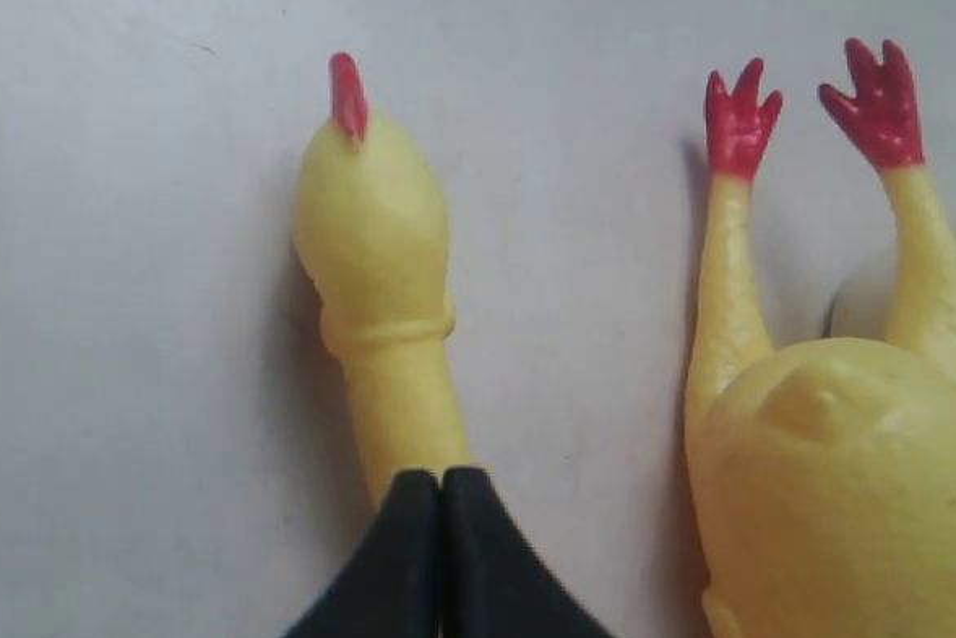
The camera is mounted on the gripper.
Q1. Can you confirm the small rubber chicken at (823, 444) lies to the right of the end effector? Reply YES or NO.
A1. YES

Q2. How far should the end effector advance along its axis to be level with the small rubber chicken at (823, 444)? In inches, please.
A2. About 2.9 inches

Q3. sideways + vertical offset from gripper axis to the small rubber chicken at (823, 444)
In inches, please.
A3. 3.8 inches to the right / 1.1 inches down

